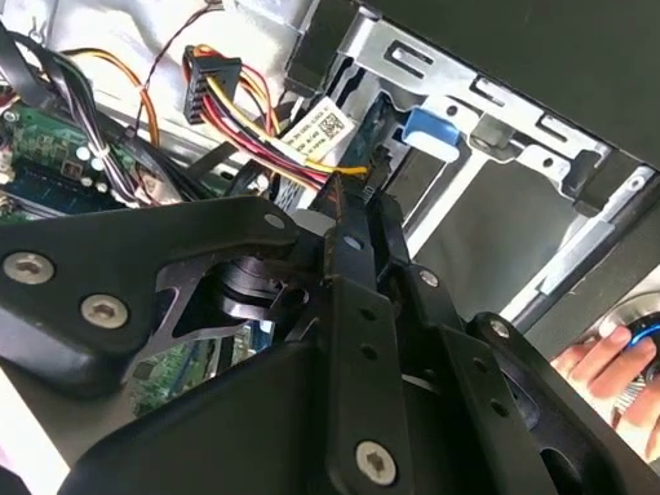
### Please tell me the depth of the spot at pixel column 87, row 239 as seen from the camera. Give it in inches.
3.2

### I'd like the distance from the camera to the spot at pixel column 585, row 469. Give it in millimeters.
92

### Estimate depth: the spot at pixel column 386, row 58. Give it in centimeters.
12.6

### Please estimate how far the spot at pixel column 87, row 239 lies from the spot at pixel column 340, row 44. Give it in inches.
3.0

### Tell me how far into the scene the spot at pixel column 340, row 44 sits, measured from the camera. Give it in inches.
4.9

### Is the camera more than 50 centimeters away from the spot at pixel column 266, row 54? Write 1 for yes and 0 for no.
0

